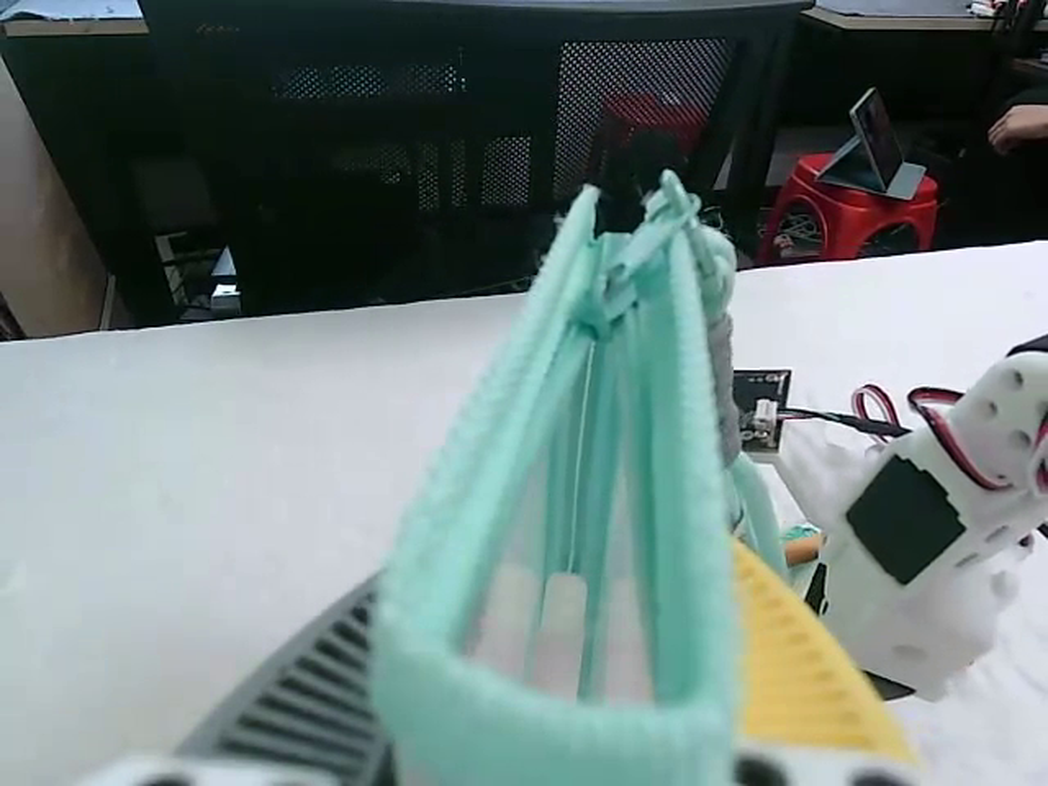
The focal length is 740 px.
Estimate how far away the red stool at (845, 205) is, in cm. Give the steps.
Real size ≈ 33.6 cm
Edge pixels: (774, 210), (935, 201)
Size in the image = √((935 - 774)² + (210 - 201)²) = 161 px
Distance = focal length · real size / size in the image = 740 · 33.6 / 161 = 154.4 cm
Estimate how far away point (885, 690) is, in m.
0.293
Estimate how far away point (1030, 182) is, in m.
1.560
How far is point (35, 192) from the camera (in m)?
1.233
